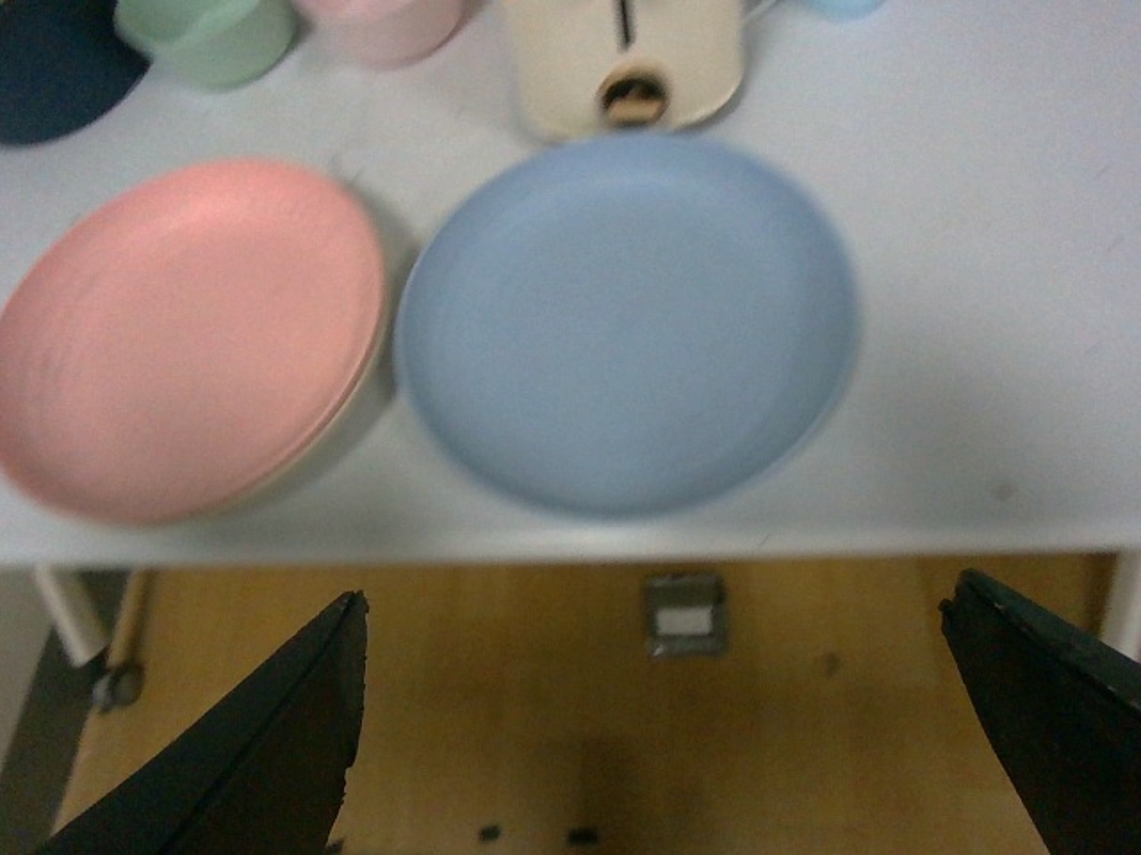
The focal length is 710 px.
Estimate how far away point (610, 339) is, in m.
0.363
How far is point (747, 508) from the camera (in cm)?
31.8
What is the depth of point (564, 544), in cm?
32.6
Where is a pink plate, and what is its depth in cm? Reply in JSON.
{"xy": [188, 339], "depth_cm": 40.6}
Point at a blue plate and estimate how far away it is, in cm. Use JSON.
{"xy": [628, 319], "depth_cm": 36.6}
